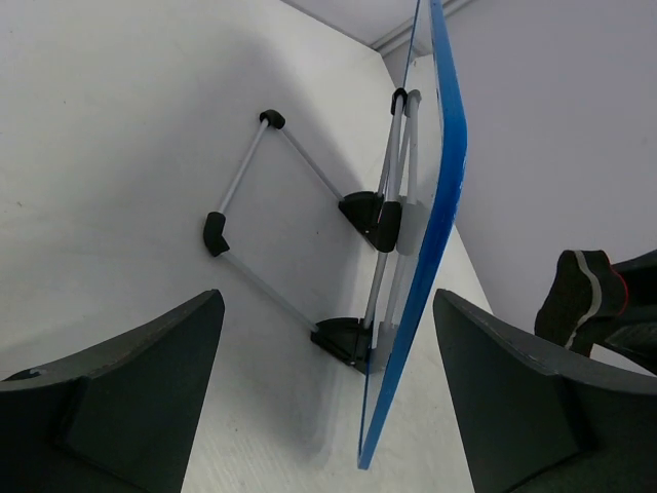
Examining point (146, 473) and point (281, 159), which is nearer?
point (146, 473)

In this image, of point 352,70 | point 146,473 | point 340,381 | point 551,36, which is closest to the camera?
point 146,473

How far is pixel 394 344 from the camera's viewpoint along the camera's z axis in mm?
141

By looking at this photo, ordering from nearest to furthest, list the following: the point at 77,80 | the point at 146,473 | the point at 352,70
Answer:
1. the point at 146,473
2. the point at 77,80
3. the point at 352,70

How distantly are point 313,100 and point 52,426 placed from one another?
417mm

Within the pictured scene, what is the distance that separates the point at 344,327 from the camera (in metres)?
0.285

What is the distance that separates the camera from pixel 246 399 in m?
0.217

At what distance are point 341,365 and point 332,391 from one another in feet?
0.086

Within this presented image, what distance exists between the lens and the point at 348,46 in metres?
0.611

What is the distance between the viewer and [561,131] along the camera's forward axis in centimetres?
72.1

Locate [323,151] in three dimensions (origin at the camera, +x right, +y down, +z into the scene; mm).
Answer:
(-7, -103, 409)

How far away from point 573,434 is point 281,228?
0.836 ft

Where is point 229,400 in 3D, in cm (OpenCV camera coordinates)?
(-5.2, 7.6, 20.7)

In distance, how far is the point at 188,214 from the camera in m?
0.230

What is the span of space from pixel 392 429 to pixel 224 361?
7.08 inches

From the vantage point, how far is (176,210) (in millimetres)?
223

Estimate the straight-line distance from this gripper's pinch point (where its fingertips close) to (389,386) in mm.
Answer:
45

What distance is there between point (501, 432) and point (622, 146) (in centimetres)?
79.1

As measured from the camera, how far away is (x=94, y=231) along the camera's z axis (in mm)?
179

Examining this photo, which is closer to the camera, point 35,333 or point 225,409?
point 35,333

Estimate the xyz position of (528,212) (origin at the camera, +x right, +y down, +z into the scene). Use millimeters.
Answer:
(384, -79, 780)

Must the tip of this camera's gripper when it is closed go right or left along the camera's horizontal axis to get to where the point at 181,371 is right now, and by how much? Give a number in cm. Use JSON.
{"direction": "left", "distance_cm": 3.9}

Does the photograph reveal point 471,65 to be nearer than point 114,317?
No

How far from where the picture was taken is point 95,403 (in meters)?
0.071

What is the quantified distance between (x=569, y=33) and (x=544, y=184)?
256mm

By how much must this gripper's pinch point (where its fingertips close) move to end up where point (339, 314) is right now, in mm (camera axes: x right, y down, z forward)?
(8, 32, 174)

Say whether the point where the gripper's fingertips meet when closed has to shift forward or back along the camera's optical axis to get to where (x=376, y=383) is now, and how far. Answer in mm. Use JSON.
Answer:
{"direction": "forward", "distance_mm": 43}
